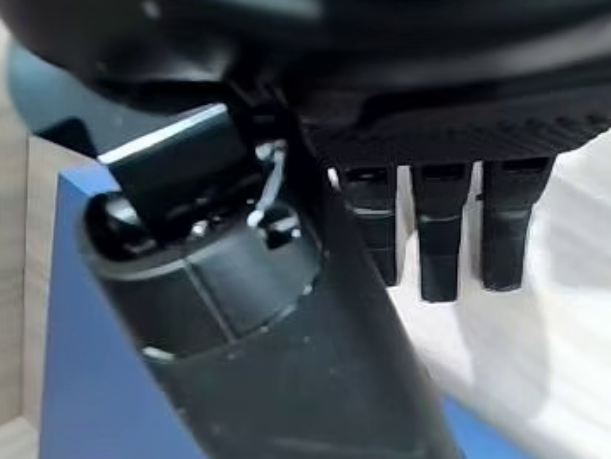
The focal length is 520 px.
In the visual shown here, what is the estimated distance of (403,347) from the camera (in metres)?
0.066

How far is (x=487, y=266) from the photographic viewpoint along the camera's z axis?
16.2 cm

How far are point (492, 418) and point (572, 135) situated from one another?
0.510 feet

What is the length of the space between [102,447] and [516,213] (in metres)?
0.276

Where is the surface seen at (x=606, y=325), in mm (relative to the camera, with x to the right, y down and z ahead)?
(100, 31, 159)

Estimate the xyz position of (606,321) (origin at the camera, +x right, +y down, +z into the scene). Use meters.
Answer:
(0.100, 0.030, 0.159)

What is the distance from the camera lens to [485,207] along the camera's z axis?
14.8cm

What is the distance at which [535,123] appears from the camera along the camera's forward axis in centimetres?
6.5

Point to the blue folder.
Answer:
[111,439]

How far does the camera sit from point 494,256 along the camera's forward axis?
160 millimetres

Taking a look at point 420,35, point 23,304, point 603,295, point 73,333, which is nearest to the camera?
point 420,35

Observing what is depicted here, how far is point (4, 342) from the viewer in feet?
1.197

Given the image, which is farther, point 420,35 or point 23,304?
point 23,304

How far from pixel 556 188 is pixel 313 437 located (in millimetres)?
137

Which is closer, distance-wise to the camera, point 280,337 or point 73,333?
point 280,337

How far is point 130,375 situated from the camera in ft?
0.891

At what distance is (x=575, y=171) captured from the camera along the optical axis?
159 millimetres

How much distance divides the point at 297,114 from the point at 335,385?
31 mm
